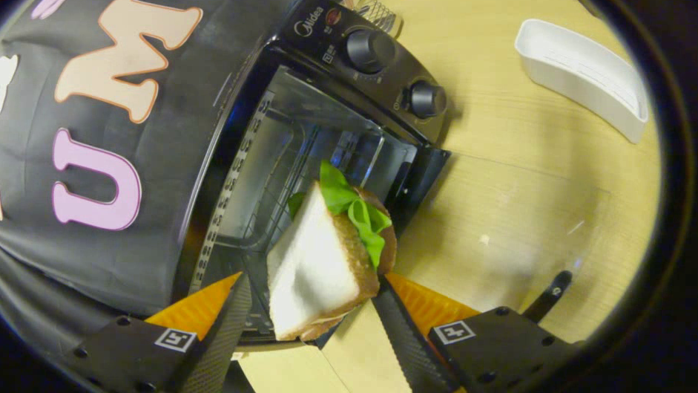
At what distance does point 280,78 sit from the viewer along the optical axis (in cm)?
12.3

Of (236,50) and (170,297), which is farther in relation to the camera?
(236,50)

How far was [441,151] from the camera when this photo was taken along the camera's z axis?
0.20 meters

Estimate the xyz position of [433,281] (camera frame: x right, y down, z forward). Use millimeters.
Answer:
(80, 88, 202)

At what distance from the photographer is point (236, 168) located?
123 millimetres

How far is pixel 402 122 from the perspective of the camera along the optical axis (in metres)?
0.18

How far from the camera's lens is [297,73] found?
0.12 m

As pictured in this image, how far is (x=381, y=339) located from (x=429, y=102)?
25.5 centimetres

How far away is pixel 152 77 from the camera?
34.9 cm

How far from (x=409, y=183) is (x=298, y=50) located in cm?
16.2

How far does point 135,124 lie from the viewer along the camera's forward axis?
37.1 centimetres

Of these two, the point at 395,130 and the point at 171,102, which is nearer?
the point at 395,130

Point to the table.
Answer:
[521,203]

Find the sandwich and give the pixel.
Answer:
(324, 262)

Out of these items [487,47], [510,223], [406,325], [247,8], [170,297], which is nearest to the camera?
[406,325]

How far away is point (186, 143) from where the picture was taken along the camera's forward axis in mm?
468

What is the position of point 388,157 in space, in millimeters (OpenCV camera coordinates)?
(37, -41, 219)

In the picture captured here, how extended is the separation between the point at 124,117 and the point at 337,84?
0.56 m

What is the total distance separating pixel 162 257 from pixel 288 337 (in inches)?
24.22

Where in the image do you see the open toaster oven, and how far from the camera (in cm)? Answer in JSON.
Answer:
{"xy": [343, 105], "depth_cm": 16.0}
